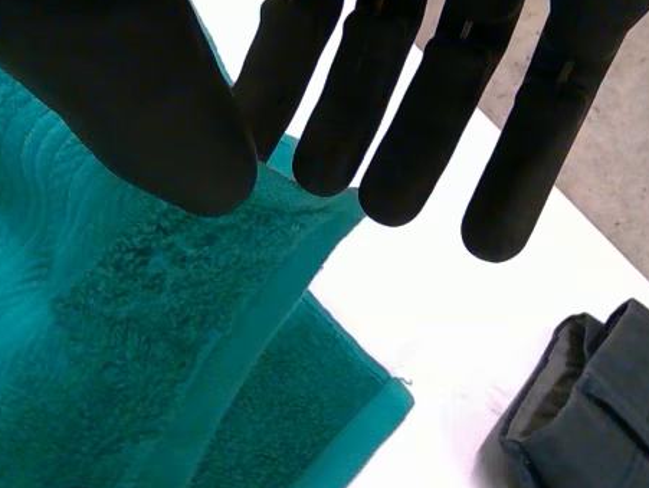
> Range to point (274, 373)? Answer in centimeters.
24.0
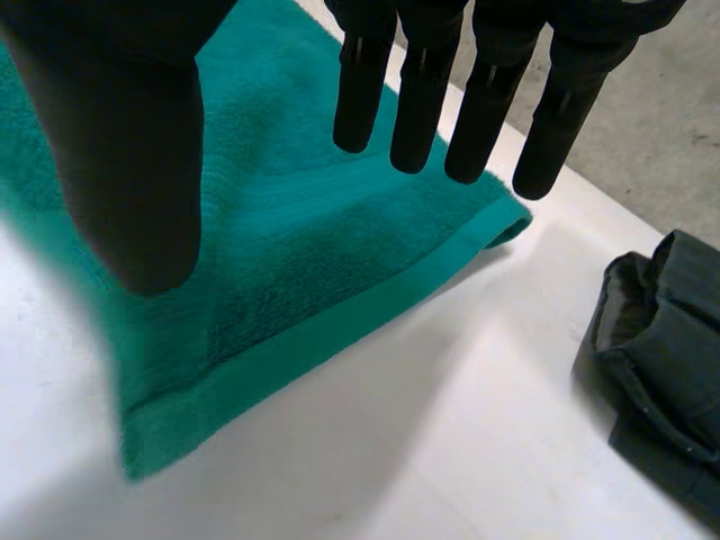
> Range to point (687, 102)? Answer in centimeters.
50.9
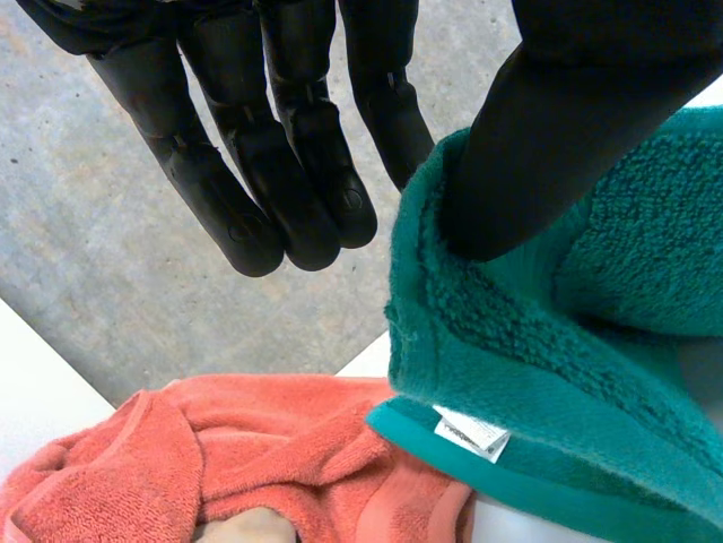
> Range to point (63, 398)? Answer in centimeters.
53.3
